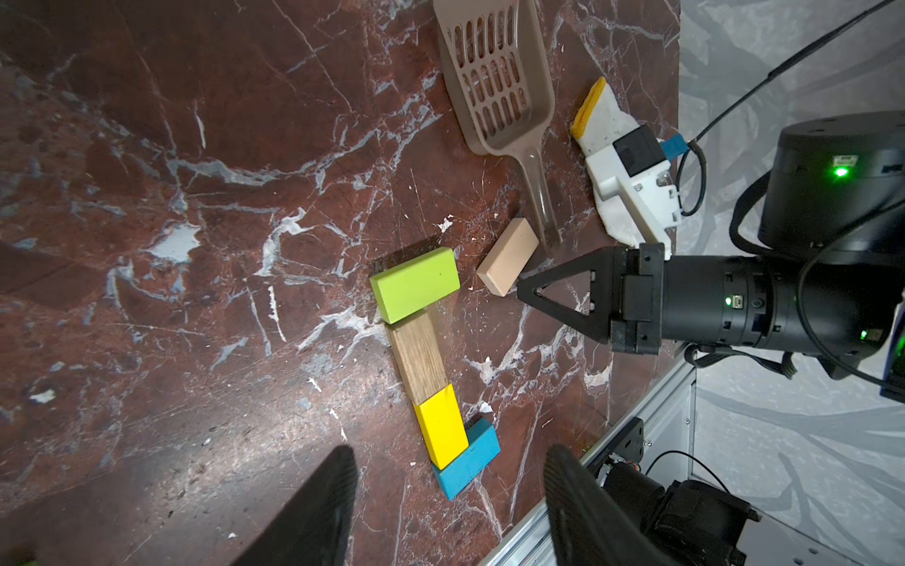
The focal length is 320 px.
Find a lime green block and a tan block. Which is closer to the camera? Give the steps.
Lime green block: at (422, 279), depth ~ 21.8 cm
Tan block: at (507, 258), depth ~ 26.3 cm
Compare the depths: 21.8 < 26.3
Closer: lime green block
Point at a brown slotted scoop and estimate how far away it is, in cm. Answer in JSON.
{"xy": [495, 57], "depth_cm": 24.5}
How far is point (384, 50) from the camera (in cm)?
19.9
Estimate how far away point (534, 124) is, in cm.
26.0
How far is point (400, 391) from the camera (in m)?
0.237
